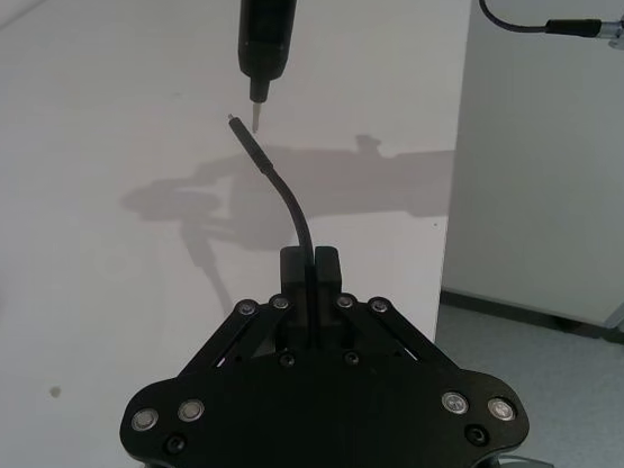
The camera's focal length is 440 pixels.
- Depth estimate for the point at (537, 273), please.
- 1113mm
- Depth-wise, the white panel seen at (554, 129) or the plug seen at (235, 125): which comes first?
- the plug
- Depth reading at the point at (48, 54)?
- 434mm
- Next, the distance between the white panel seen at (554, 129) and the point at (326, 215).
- 722mm
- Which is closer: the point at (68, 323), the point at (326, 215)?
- the point at (68, 323)
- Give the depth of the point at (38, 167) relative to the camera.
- 321mm
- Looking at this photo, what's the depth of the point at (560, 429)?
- 1076mm
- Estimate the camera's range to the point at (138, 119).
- 357mm
